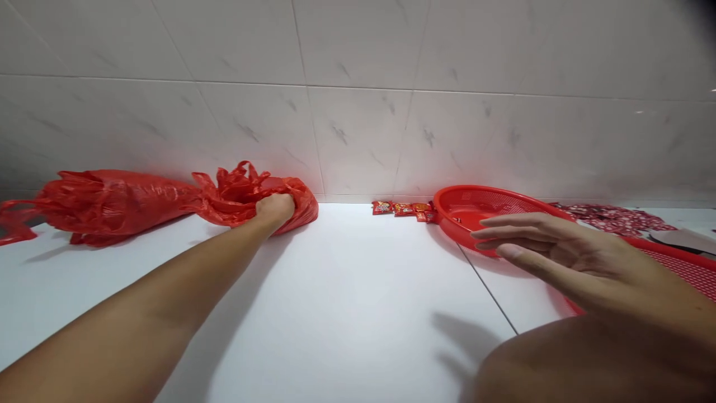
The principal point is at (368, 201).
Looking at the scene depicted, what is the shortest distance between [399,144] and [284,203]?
0.38 metres

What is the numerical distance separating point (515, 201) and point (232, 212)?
0.87m

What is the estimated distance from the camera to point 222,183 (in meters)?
0.42

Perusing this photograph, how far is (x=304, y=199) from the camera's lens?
454mm

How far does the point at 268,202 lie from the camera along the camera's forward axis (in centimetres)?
40.9

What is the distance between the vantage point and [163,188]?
0.52 m

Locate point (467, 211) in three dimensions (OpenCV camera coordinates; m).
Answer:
(0.370, 0.050, 0.661)

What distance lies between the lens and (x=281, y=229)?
1.524ft

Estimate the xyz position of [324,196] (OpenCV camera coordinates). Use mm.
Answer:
(-163, -25, 647)

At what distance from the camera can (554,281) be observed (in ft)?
0.44

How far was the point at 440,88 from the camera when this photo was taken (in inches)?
16.34

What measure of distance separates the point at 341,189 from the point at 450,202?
39.7 centimetres

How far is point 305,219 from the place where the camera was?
0.53 metres

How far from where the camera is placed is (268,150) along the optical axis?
0.52 m

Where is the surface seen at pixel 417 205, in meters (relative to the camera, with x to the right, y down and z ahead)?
(0.178, 0.021, 0.657)

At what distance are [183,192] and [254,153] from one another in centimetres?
28.7
